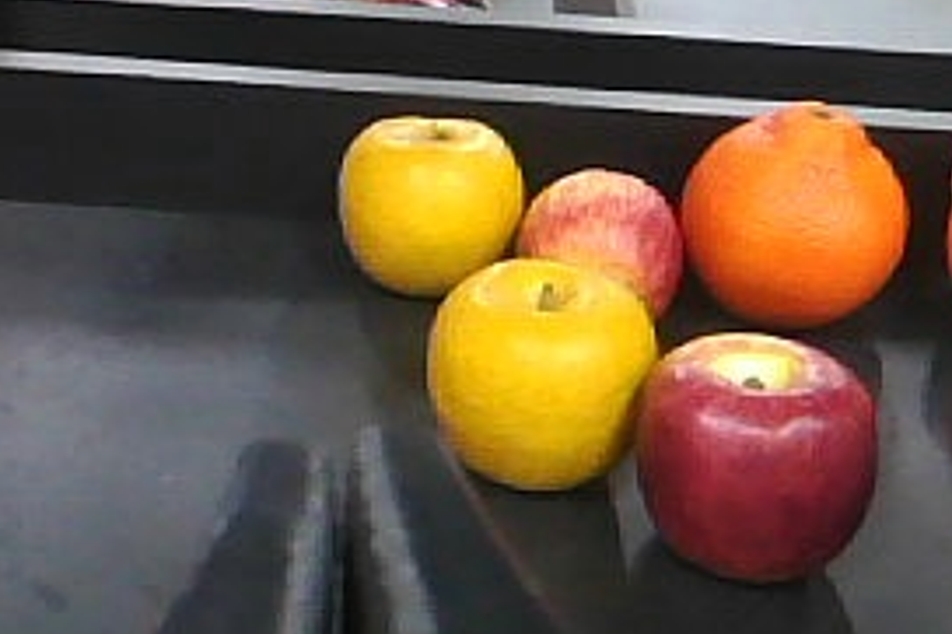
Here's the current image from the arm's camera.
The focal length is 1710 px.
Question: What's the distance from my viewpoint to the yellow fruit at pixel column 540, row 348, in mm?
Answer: Looks like 600 mm.

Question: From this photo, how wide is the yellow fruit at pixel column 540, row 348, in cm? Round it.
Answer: Around 8 cm across.

